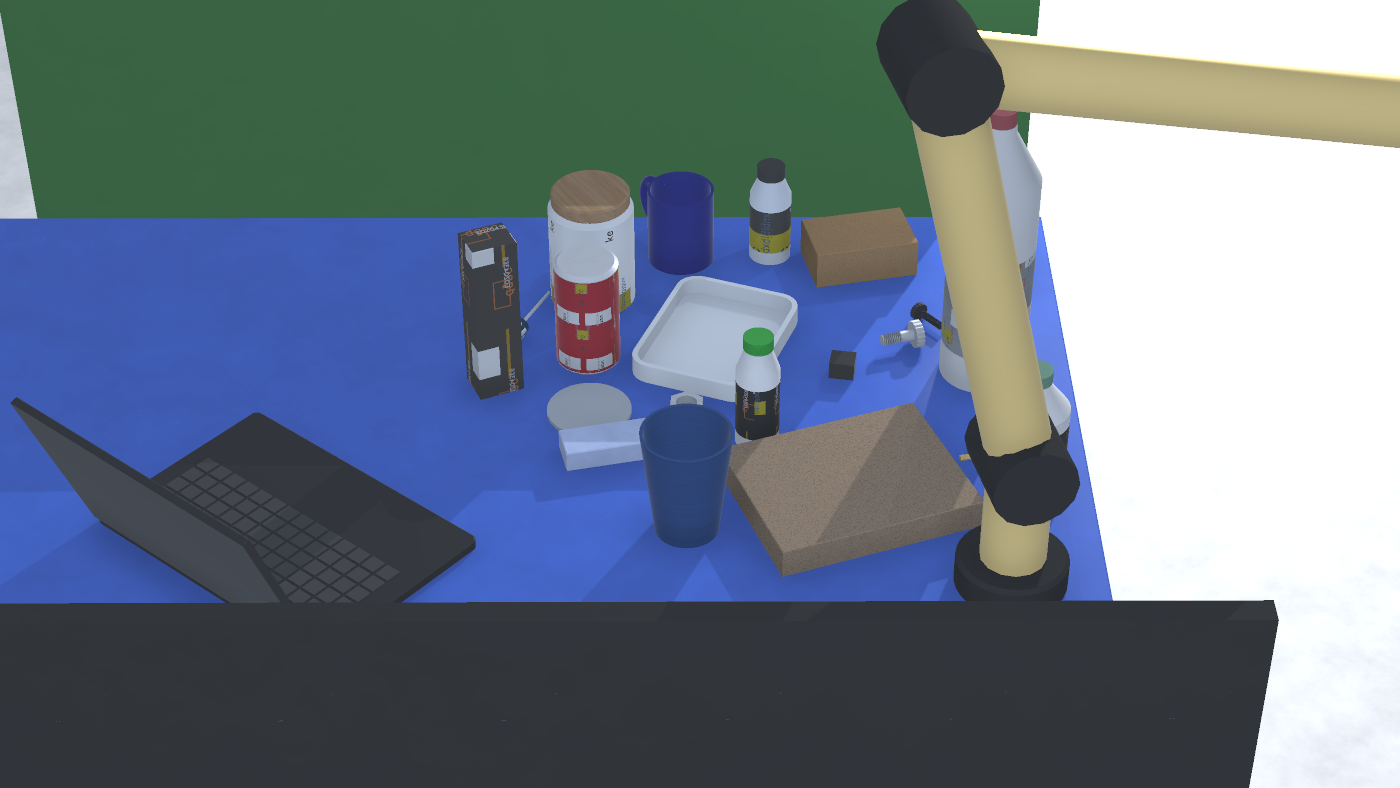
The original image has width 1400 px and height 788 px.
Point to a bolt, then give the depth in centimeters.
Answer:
[906, 335], 277.2 centimeters

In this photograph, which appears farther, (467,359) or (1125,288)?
(1125,288)

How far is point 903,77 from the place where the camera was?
2.098m

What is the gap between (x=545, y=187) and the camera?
10.547ft

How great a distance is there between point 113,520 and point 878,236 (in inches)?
34.26

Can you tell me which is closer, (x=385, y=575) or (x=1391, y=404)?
(x=385, y=575)

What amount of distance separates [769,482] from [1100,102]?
0.580 metres

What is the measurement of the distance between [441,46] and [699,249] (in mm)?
444

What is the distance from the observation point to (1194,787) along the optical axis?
1922 mm

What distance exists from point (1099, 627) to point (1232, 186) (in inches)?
109.51

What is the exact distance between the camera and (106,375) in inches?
108.18

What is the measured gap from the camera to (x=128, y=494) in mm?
2387

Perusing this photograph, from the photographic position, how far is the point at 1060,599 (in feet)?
8.094

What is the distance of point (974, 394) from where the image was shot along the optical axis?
2339 millimetres

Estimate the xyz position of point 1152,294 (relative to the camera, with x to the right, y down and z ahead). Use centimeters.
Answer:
(71.5, -15.7, 424.5)

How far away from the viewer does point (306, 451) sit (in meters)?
2.630

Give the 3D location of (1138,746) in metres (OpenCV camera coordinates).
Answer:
(0.310, 0.249, 1.897)
